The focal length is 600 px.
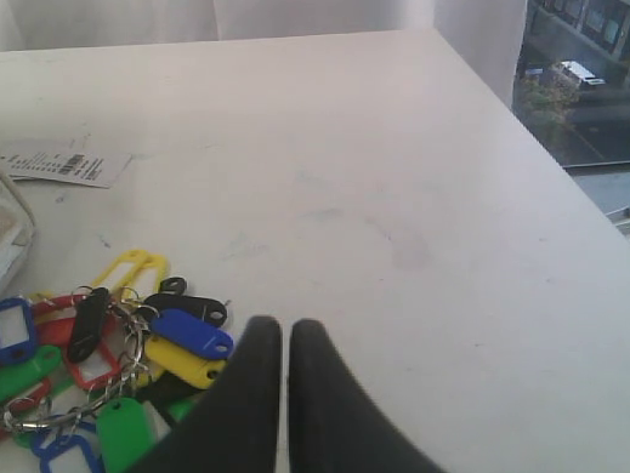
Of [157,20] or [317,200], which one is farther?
[157,20]

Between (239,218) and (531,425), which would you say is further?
(239,218)

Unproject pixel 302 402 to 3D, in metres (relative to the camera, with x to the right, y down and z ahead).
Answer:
(-0.002, 0.025, 0.091)

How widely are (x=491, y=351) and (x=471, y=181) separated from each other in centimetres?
17.0

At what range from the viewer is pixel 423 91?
0.596 meters

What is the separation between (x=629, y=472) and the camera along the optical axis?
0.944 ft

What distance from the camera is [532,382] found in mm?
326

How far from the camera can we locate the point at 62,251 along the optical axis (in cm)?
40.3

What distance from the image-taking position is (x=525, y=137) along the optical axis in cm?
52.4

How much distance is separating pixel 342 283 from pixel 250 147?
0.604 ft

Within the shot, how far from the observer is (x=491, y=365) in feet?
1.095

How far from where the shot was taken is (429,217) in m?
0.435

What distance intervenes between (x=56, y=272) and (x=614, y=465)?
33.1 cm

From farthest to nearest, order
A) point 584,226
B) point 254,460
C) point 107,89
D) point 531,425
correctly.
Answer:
point 107,89, point 584,226, point 531,425, point 254,460

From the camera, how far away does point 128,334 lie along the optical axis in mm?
324

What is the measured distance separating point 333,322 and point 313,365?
0.261 metres

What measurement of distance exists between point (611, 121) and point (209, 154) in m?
1.974

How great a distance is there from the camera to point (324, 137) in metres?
0.525

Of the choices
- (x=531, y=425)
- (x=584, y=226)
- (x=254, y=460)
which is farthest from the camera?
(x=584, y=226)

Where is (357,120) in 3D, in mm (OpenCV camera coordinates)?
(39, -107, 549)

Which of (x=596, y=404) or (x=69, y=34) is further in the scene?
(x=69, y=34)

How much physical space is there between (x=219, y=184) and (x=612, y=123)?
1993 mm

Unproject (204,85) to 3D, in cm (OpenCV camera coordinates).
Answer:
(-11.5, -15.7, 61.1)
